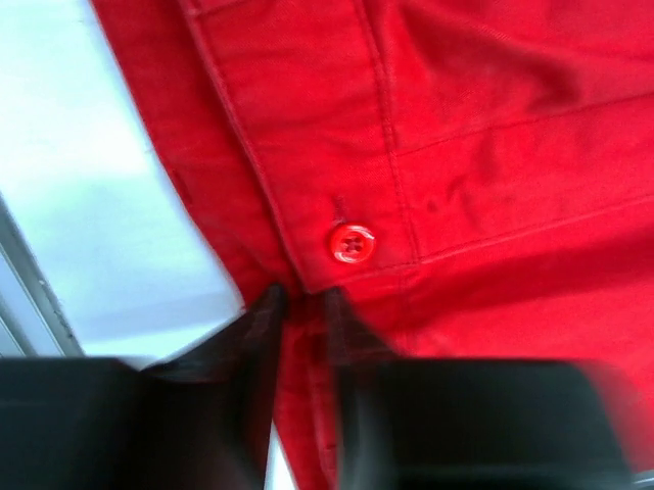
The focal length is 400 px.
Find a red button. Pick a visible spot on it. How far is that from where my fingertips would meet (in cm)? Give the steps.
Where the fingertips would meet: pixel (304, 294), depth: about 14.9 cm
Red button: pixel (351, 243), depth: about 12.8 cm
Forward = object depth - fingertip depth = 12.8 - 14.9 = -2.1 cm
Right of the fingertips: about 1.5 cm
Down from the fingertips: about -1.8 cm
Straight-line distance = sqrt(forward^2 + right^2 + down^2) = sqrt((-2.1)^2 + 1.5^2 + (-1.8)^2) = 3.1 cm
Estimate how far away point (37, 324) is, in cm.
14.3
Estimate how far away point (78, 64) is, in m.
0.103
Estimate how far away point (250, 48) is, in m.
0.101
